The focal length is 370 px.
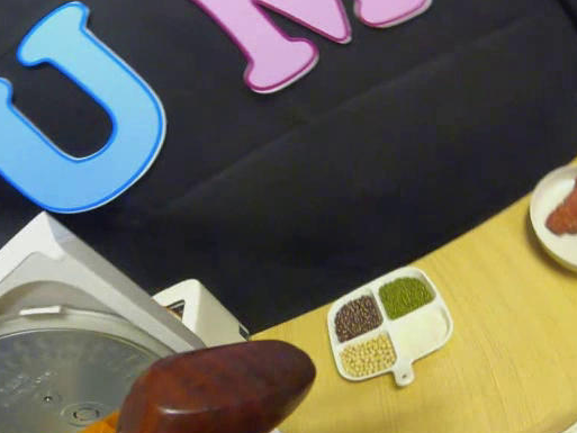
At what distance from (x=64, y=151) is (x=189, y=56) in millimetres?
236

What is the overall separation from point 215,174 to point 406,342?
369mm

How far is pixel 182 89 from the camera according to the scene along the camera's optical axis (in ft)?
1.488

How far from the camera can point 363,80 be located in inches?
19.52

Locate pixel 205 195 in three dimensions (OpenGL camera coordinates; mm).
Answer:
(-122, 36, -526)

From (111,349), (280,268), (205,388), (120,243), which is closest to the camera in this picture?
(205,388)

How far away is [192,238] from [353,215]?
264 millimetres

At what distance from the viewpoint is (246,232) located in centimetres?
56.6

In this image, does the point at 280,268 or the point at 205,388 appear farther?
the point at 280,268

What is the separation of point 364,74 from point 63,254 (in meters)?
0.492

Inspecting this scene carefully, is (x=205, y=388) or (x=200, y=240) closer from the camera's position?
(x=205, y=388)

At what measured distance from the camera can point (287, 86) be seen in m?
0.482

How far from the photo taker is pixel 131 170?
476mm

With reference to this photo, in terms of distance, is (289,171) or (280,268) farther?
(280,268)

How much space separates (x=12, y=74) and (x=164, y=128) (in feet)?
0.806

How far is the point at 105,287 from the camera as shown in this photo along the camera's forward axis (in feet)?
0.499

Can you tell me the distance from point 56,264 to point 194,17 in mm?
436

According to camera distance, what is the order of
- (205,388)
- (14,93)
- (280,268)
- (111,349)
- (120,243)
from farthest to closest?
(280,268)
(120,243)
(14,93)
(111,349)
(205,388)

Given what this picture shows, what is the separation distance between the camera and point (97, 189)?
18.49 inches

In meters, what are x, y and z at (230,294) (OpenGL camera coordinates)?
(-0.098, -0.153, -0.611)

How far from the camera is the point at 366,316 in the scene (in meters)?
0.493

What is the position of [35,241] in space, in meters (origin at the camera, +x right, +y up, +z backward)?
(-0.110, -0.011, -0.130)

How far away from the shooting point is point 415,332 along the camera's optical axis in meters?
0.427
